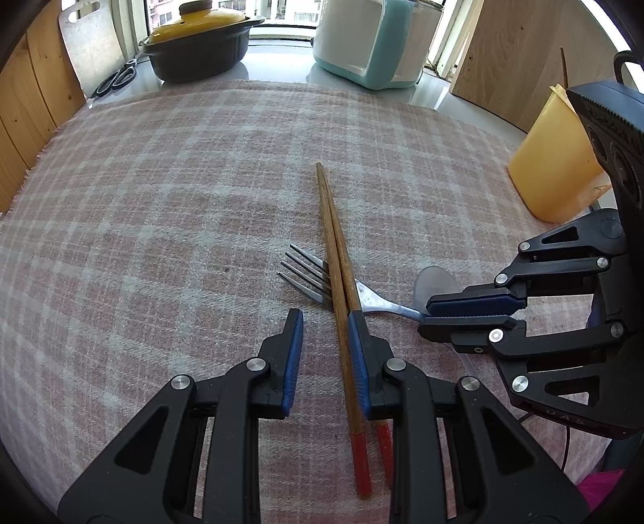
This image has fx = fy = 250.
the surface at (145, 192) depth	6.2 inches
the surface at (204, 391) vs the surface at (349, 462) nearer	the surface at (204, 391)
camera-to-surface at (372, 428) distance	4.3 inches
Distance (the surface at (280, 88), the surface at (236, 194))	6.8 inches
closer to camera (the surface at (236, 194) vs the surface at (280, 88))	the surface at (236, 194)
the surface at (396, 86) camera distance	10.8 inches
